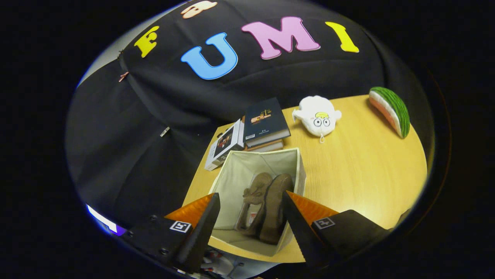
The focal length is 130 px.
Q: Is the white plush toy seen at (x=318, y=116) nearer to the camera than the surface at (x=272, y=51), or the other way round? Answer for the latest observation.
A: The white plush toy seen at (x=318, y=116).
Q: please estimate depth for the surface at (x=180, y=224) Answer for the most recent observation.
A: 6.4 centimeters.
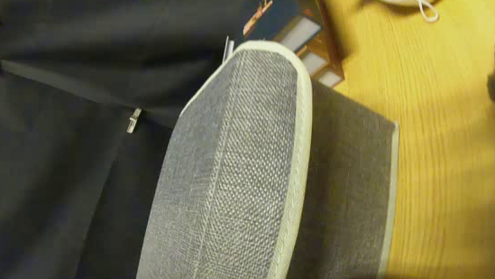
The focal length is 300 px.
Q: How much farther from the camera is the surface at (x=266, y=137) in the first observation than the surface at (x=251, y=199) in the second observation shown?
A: 27.7 centimeters.
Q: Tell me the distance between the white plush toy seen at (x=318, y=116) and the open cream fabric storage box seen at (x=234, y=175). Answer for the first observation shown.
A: 37.4 centimeters.
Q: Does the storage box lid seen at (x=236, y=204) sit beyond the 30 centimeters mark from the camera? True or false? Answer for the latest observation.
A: False.
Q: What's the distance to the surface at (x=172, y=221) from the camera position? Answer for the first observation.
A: 6.5 centimeters.
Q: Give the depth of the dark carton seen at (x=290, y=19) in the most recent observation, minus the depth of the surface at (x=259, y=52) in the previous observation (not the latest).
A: -18.2 centimeters.
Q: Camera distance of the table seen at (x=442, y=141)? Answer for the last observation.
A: 23.6 centimeters.
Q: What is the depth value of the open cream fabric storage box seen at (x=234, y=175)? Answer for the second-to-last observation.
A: 37.3 centimeters.
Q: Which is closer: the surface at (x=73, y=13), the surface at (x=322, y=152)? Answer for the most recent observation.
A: The surface at (x=322, y=152).
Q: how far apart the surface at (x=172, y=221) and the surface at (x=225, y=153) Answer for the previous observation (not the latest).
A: 45.2 centimeters.
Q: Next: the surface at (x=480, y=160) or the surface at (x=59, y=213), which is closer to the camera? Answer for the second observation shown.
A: The surface at (x=480, y=160).
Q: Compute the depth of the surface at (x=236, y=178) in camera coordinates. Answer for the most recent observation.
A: 15.5 centimeters.
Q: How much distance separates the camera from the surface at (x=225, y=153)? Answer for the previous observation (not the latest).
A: 51.4 centimeters.
